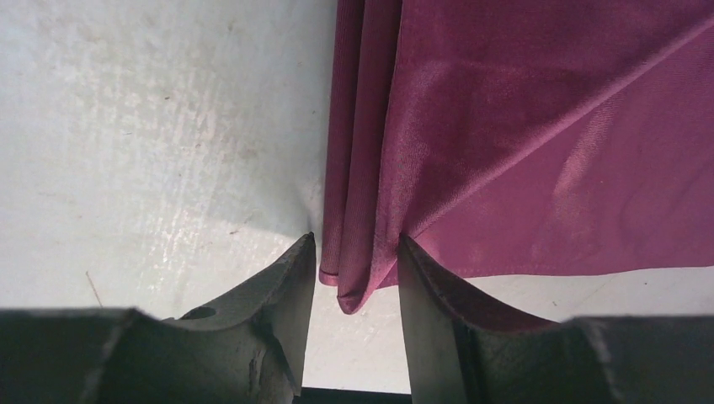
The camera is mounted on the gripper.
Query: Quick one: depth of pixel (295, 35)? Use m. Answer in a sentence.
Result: The camera sees pixel (295, 35) at a depth of 0.106 meters.
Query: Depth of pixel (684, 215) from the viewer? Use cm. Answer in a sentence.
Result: From the lens, pixel (684, 215) is about 18.6 centimeters away.
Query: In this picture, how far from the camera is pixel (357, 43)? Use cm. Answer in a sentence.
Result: The depth of pixel (357, 43) is 10.8 centimeters.
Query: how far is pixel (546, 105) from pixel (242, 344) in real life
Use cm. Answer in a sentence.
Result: The distance of pixel (242, 344) from pixel (546, 105) is about 12.6 centimeters.
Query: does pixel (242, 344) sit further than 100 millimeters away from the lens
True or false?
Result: false
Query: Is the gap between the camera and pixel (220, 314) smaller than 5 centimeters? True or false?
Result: false
